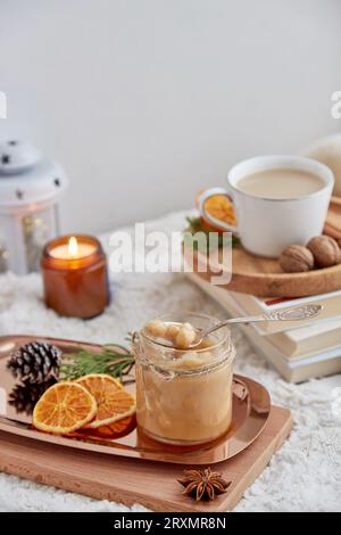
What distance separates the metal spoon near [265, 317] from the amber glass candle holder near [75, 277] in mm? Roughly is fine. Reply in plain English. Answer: approx 226 millimeters
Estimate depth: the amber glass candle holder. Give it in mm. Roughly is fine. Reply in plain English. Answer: The depth is 1133 millimeters.
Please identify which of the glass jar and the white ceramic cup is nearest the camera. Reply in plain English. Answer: Looks like the glass jar.
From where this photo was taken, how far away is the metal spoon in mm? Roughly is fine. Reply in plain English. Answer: Somewhere near 973 millimeters.
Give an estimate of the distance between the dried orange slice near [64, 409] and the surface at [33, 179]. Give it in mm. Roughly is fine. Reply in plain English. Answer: Looks like 322 millimeters.
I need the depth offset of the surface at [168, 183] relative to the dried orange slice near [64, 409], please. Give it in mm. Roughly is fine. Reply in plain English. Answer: Around 465 millimeters deeper.
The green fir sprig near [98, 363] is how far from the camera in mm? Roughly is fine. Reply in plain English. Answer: Estimated at 1031 millimeters.
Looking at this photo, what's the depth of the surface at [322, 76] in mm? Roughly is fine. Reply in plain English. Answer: That's 1482 millimeters.
